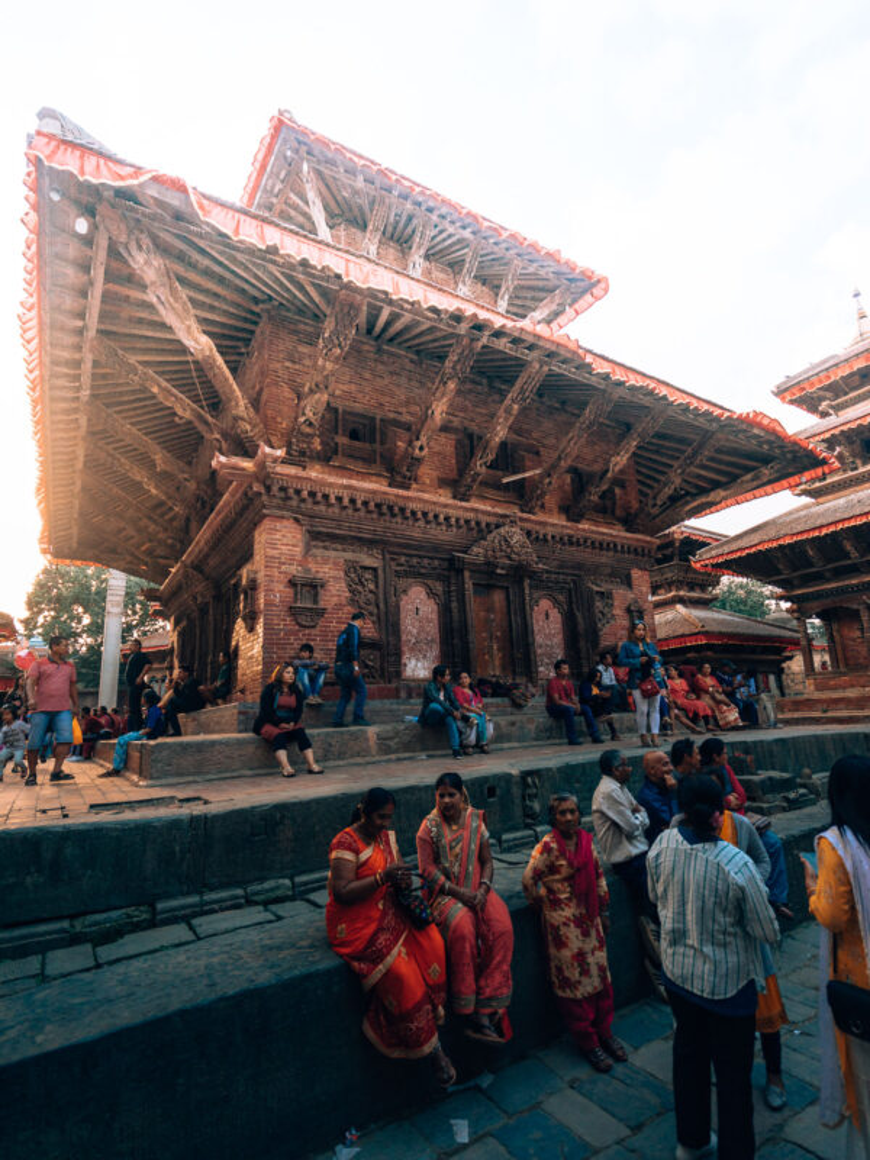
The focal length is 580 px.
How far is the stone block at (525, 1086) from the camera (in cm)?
296.3
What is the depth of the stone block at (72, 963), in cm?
310.5
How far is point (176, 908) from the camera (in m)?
3.576
